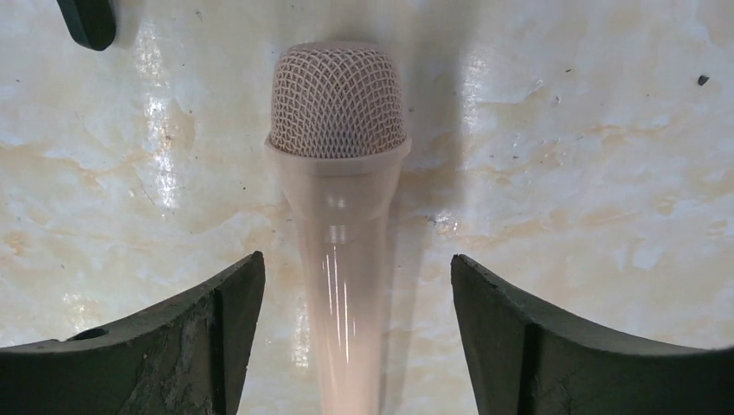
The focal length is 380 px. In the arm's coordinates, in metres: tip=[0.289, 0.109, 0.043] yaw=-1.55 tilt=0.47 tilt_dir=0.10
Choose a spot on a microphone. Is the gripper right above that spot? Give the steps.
Microphone: at (338, 143)
Where the gripper would land: (357, 261)
Error right in the image ≈ -0.005 m
Error up in the image ≈ 0.051 m
Image right, in the arm's axes = (cos(yaw), sin(yaw)) = (cos(-1.55), sin(-1.55)) = (0.021, -1.000)
Image up, in the arm's axes = (-sin(yaw), cos(yaw)) = (1.000, 0.021)
Move = error right · image right + error up · image up = -0.005 · (0.021, -1.000) + 0.051 · (1.000, 0.021) = (0.051, 0.006) m
Target = tip + move = (0.289, 0.109) + (0.051, 0.006) = (0.340, 0.115) m
Length of the move = √(0.051² + 0.006²) = 0.051 m
Lined up (within 0.02 m)? 0.051 ≥ 0.02, so no
